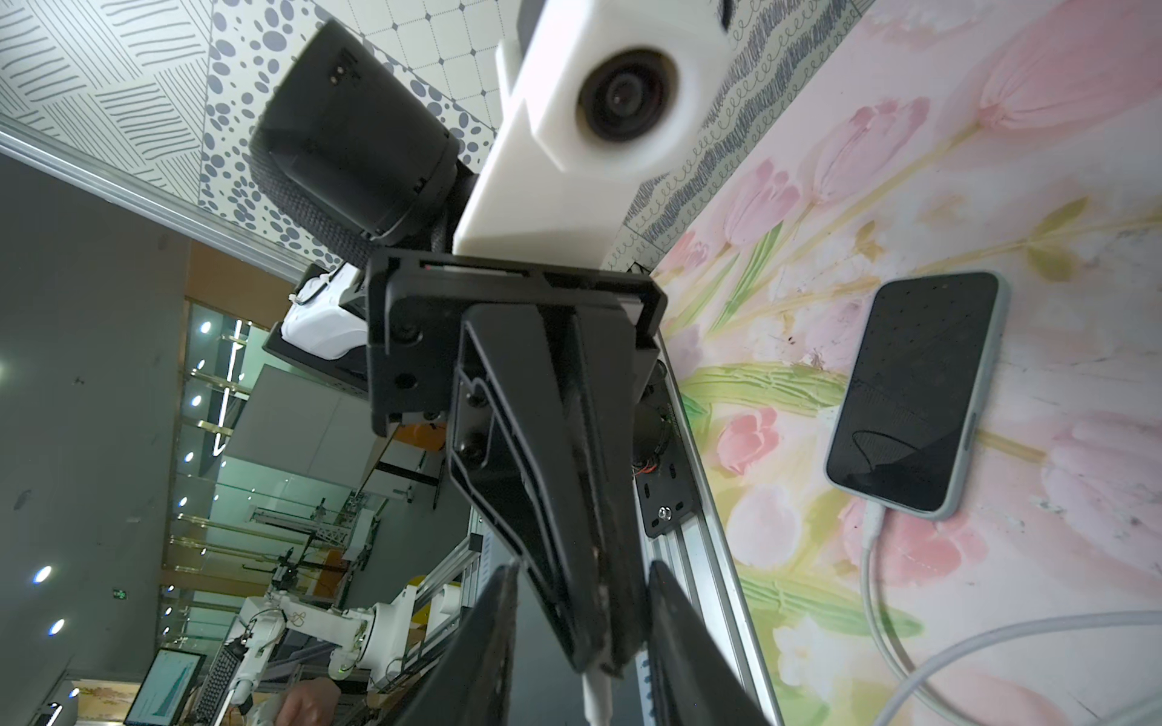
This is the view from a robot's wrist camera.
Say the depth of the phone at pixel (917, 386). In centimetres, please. 26.3
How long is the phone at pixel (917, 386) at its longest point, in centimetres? 14.8
